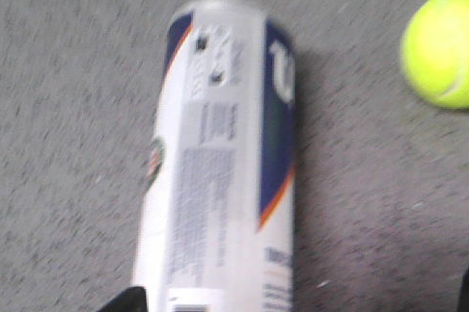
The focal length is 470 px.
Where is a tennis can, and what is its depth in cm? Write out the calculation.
Location: (221, 217)
Edges: (142, 211), (293, 214)
Apparent span = sqrt((293 - 142)**2 + (214 - 211)**2) = 151 px
True span ~ 7.3 cm
Distance from the camera = focal length * true span / apparent span = 470 * 7.3 / 151 = 22.7 cm
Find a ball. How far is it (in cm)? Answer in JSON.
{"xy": [464, 46], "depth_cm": 24.5}
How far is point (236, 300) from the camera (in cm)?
20.0
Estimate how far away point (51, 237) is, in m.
0.295
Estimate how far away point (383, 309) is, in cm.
25.5
